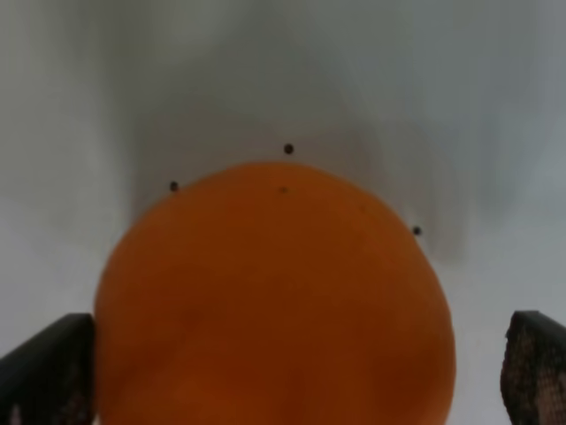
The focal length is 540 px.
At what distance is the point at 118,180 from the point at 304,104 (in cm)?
5.6

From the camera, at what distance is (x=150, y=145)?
0.490 ft

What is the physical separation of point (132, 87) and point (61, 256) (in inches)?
2.11

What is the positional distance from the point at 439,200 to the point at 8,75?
0.122m

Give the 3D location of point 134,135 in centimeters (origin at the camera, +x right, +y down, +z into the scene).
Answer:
(-4.1, -2.1, 14.9)

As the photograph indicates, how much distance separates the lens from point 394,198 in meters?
0.152

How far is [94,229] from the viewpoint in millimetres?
156

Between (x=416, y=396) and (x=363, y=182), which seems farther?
(x=363, y=182)

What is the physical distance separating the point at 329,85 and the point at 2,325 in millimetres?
120

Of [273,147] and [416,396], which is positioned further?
[273,147]

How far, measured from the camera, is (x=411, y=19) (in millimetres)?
141

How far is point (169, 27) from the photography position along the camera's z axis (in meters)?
0.142

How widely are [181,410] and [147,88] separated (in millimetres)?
86

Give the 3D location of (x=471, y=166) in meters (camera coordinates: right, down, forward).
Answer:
(0.051, -0.013, 0.149)

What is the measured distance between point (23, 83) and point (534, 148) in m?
0.139

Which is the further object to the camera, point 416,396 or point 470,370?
point 470,370

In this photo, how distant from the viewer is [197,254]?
0.109 meters

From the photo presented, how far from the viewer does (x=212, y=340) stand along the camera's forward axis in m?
0.103

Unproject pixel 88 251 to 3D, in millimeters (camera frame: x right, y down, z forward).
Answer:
(-57, 11, 158)

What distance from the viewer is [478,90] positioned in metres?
0.145

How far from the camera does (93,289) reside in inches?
6.34
